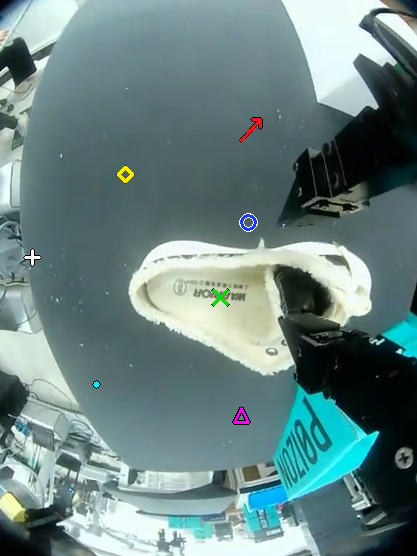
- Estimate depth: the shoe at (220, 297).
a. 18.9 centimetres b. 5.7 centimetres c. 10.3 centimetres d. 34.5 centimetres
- a
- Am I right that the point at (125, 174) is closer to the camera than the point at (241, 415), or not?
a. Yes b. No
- a
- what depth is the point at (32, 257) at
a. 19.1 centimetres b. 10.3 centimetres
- a
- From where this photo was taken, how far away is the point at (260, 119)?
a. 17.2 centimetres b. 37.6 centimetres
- a
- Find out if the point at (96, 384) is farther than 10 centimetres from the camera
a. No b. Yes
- b
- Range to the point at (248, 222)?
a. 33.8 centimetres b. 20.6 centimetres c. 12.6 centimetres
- b
